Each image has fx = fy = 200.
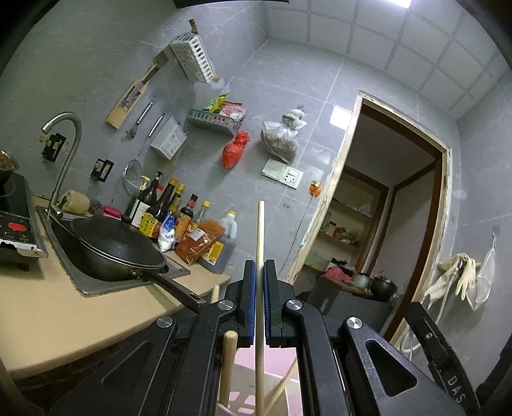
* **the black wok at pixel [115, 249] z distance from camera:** 35.1 centimetres
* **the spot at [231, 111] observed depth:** 84.9 centimetres
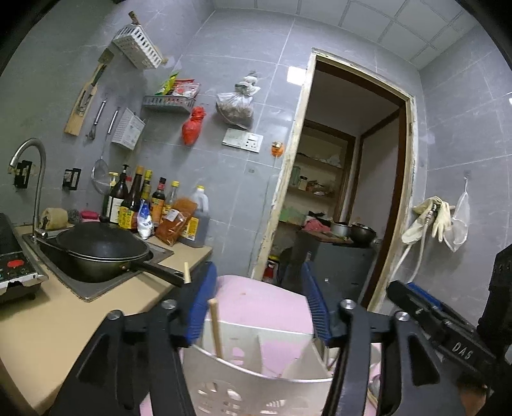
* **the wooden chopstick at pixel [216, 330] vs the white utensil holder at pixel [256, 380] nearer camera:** the white utensil holder
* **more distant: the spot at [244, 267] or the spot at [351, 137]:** the spot at [351, 137]
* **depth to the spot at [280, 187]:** 86.8 centimetres
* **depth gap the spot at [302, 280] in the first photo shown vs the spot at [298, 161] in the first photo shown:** 114.2 centimetres
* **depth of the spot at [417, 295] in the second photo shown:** 10.8 centimetres
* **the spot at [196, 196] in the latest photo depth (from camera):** 78.5 centimetres
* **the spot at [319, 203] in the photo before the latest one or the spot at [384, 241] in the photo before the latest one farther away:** the spot at [384, 241] in the photo before the latest one
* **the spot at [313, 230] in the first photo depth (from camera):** 82.6 centimetres
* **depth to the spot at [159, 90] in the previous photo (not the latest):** 60.5 centimetres
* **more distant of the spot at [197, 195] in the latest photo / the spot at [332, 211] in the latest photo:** the spot at [332, 211] in the latest photo
